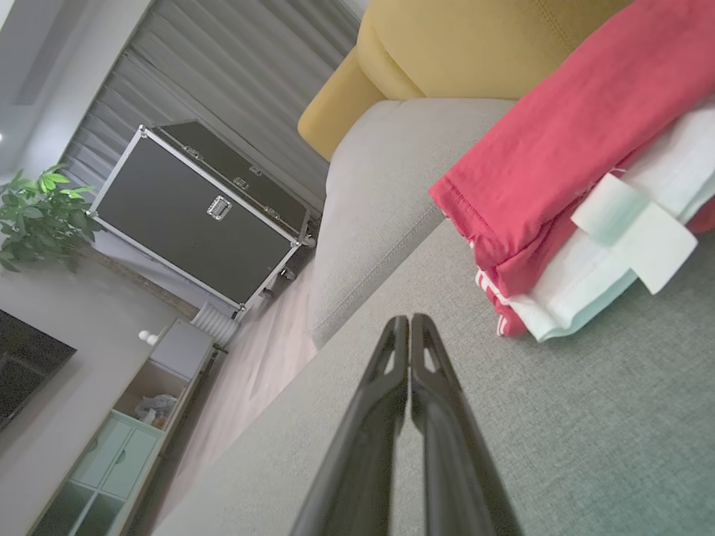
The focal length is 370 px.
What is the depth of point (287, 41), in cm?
297.5
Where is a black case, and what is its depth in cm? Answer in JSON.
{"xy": [205, 215], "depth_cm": 244.2}
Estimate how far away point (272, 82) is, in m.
3.094
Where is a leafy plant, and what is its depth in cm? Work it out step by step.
Position in the image: (41, 215)
Edges: (33, 179), (49, 264)
Apparent size = sqrt((49 - 33)^2 + (264 - 179)^2) = 86 px
True size ≈ 62.7 cm
Depth = focal length * true size / apparent size = 370 * 62.7 / 86 = 269.8 cm
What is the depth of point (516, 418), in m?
0.176
